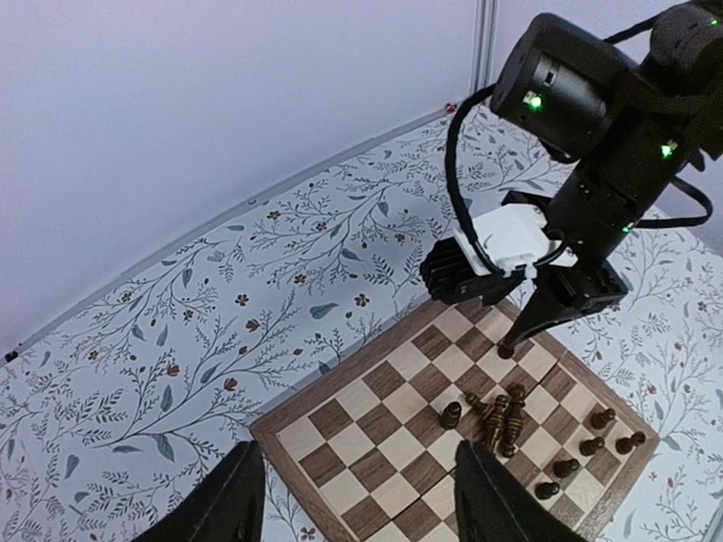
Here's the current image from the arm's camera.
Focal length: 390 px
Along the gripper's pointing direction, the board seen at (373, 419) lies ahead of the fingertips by 169mm.
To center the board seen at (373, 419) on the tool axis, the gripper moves 12mm right and 173mm down.
